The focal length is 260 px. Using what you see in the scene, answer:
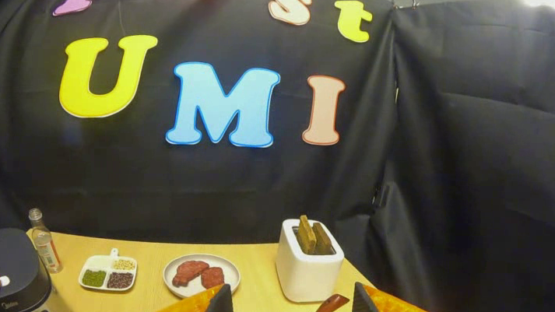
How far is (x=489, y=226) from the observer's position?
1.847ft

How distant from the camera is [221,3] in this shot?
711 mm

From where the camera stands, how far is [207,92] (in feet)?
2.472

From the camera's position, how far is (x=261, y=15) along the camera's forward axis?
0.775 m

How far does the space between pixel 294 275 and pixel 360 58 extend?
0.970m

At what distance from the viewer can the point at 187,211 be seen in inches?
30.62

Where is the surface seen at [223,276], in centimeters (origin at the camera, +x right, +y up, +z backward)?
(-14.7, -34.5, -55.9)

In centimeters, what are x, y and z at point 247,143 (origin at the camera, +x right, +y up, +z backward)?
(-10.1, 4.8, -82.8)

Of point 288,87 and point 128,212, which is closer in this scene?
point 128,212

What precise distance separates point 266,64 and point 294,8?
323 millimetres

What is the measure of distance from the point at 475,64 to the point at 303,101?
28.11 inches

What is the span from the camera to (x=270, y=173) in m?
0.875

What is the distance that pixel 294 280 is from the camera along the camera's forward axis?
484 mm

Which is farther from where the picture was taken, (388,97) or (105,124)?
(388,97)

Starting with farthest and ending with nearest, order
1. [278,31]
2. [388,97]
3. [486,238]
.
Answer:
[388,97]
[278,31]
[486,238]

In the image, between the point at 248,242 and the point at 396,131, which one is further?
the point at 396,131

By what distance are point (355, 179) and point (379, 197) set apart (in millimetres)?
146

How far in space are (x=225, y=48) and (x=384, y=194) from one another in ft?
2.933

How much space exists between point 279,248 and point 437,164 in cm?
67.2

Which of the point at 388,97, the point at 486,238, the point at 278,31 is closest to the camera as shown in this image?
the point at 486,238

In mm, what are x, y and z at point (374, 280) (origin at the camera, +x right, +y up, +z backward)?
(415, -598, -884)

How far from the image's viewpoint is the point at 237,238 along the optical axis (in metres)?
0.854

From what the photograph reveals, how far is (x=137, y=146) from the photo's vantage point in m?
0.694
